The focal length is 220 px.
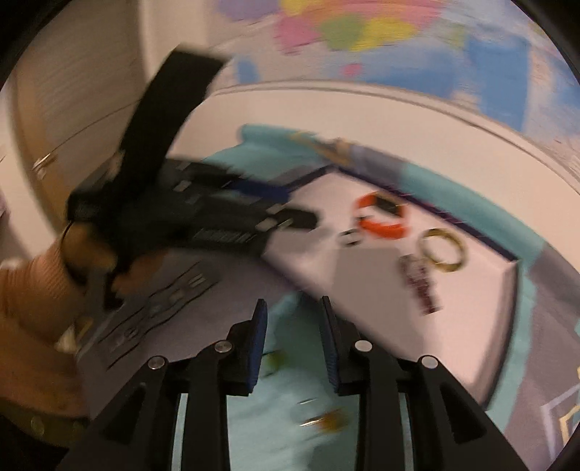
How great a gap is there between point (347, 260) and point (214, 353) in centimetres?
17.4

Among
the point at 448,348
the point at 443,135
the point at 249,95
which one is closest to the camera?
the point at 448,348

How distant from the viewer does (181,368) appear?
68 millimetres

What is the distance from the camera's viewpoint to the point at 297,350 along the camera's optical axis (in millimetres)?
164

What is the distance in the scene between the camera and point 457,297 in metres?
0.172

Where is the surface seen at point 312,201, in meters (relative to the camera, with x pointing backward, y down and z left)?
(-0.296, -0.067, -0.029)

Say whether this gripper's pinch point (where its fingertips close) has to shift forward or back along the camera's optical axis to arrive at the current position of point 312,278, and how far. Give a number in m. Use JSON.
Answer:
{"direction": "forward", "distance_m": 0.081}

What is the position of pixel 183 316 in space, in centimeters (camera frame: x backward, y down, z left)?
(-19.2, 6.4, 10.4)

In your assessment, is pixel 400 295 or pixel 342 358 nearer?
pixel 342 358

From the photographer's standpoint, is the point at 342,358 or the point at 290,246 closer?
the point at 342,358

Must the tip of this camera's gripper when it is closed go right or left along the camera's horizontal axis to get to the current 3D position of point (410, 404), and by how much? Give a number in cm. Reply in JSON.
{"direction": "right", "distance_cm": 4.2}

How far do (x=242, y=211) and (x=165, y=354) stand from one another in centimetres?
15.1

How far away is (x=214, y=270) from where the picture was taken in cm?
22.9

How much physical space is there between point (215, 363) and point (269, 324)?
0.120 metres

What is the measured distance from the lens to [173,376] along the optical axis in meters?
0.063

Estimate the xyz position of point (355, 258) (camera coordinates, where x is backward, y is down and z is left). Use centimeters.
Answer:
(-22.1, 0.8, -6.5)

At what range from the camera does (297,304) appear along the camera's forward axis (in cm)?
19.4

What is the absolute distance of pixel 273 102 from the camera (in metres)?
0.427

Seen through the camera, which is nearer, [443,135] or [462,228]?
[462,228]

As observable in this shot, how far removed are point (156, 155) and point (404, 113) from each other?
326 millimetres

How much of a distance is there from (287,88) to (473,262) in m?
0.452

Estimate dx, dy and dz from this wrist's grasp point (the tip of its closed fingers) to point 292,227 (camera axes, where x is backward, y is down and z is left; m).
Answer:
(-0.035, -0.054, 0.000)

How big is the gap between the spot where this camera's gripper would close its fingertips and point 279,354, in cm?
5.7

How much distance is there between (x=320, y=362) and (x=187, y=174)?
17.9cm

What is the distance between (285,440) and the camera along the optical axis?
0.373ft

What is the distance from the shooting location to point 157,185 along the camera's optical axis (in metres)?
0.101

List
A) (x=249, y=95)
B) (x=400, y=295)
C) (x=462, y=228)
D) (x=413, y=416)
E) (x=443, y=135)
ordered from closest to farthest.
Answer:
(x=413, y=416) < (x=400, y=295) < (x=462, y=228) < (x=443, y=135) < (x=249, y=95)
